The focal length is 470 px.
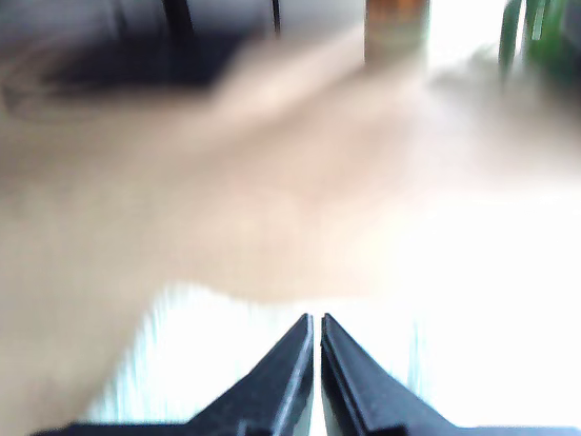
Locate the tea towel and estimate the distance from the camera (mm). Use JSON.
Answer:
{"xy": [208, 378], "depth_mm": 213}

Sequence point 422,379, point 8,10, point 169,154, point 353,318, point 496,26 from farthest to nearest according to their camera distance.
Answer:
point 8,10 > point 496,26 > point 169,154 > point 353,318 > point 422,379

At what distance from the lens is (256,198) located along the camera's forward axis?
31.2 centimetres

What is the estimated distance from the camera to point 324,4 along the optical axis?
0.514m

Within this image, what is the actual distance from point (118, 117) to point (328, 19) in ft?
0.820

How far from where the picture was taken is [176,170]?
0.348 metres

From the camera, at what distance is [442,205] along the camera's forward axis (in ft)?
0.940

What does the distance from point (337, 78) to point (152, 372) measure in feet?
1.023

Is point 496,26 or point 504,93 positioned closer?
point 504,93

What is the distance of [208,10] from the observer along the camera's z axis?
1.765 ft

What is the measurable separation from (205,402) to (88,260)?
0.414ft

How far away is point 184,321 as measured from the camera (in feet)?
0.788

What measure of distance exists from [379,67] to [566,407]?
33.5 cm

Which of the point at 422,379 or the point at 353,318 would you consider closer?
the point at 422,379

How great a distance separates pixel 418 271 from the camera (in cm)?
24.7

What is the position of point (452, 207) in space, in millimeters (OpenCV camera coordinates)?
(97, -6, 284)

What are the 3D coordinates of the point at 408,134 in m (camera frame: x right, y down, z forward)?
(0.088, -0.062, 0.352)

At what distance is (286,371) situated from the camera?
0.095 m
